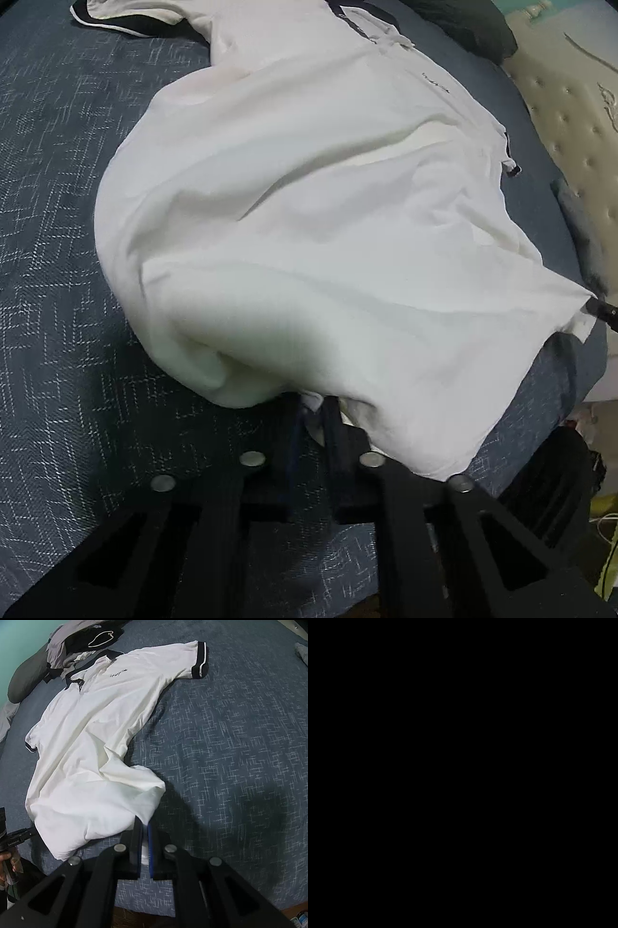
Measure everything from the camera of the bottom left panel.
- Which is nearer to us in this shot, the dark blue bedspread at pixel (x=239, y=752) or the white polo shirt at pixel (x=87, y=743)? Format: JSON
- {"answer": "dark blue bedspread"}
- distance point (x=148, y=679) and the white polo shirt at pixel (x=87, y=743)
Measure in centimetres. No need to be exact. Format: JSON
- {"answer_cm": 19}
- Give me the depth of point (x=156, y=842). Measure in centimetres. No need to be exact. Format: JSON
- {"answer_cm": 8}
- I want to know how far the dark blue bedspread at pixel (x=239, y=752) is from point (x=47, y=841). Measure in centimetres. No need to be exact. Format: JSON
- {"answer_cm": 41}
- Which is further off, point (x=219, y=816) or point (x=166, y=700)? Format: JSON
- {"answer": "point (x=166, y=700)"}
- point (x=148, y=679) further than 20 centimetres from cam
Format: JSON
- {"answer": true}
- does point (x=256, y=803) sit further than 7 centimetres away from the lens
Format: JSON
- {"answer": true}
